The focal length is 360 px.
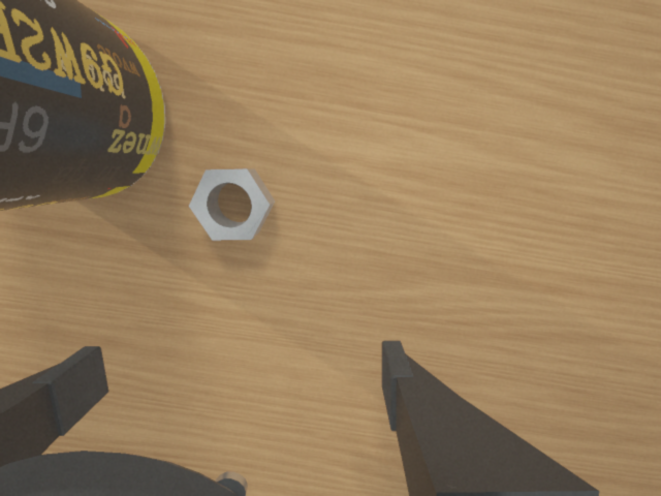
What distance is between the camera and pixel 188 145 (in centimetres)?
14.0

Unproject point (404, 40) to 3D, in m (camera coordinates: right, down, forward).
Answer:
(0.027, -0.076, 0.131)

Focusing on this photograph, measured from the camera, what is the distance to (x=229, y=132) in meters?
0.139

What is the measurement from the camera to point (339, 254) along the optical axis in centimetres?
14.9

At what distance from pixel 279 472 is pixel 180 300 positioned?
97 mm

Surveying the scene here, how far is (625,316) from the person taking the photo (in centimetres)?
15.5

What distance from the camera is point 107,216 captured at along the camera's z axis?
14.6 cm

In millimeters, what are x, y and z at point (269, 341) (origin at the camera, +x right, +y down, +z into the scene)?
(-27, 41, 158)

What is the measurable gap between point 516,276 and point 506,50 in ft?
0.288

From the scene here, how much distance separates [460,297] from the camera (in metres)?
0.153

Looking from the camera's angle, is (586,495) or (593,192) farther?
(593,192)

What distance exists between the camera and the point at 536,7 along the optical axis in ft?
0.422

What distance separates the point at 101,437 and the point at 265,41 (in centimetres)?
18.9

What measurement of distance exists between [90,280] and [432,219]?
0.145 metres

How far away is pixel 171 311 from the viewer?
15.5cm

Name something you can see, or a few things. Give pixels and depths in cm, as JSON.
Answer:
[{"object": "nut", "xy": [212, 209], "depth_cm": 13.7}]

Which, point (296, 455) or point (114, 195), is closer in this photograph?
point (114, 195)
